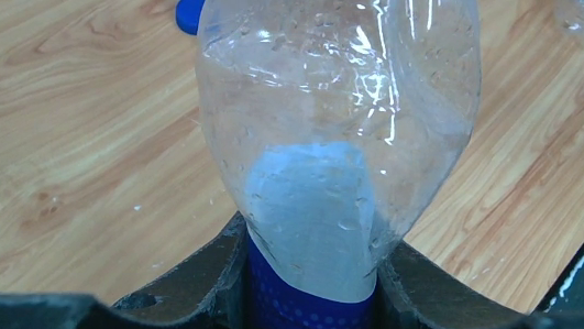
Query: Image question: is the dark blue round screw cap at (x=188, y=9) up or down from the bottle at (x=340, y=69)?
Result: up
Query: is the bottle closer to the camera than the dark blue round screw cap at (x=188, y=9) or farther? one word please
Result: closer
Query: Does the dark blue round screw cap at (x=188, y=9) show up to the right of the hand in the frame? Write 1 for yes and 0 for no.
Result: 0
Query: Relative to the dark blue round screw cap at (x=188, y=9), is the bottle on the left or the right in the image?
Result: right
